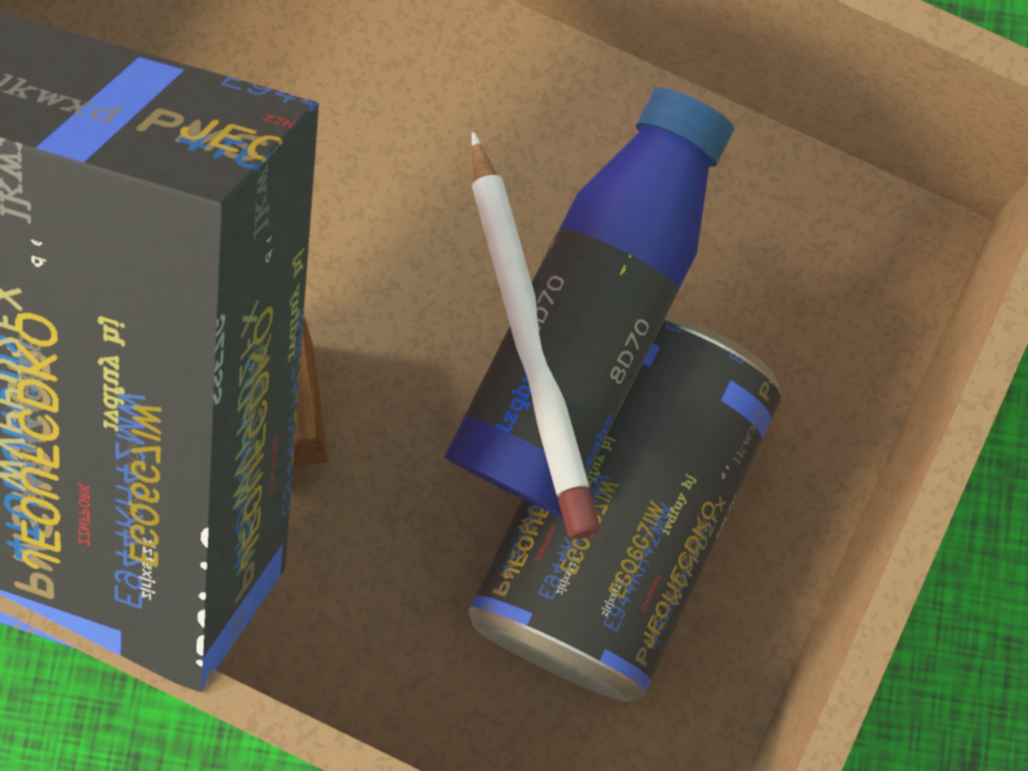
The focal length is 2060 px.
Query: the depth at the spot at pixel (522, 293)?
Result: 65.9 cm
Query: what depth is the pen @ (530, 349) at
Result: 65.2 cm
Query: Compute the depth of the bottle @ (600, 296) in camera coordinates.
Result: 65.2 cm
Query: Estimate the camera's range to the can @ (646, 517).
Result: 67.5 cm
